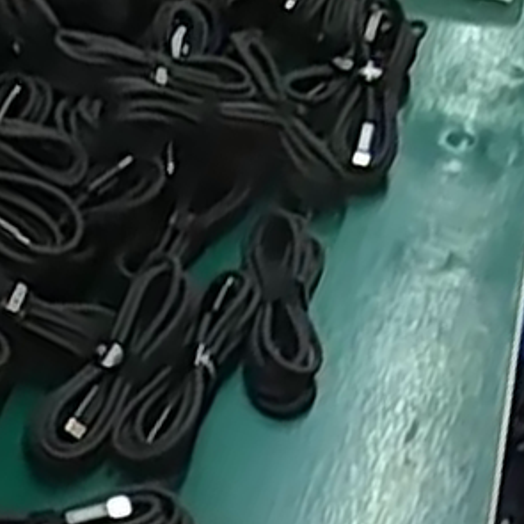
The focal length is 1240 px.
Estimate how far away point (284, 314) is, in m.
0.575
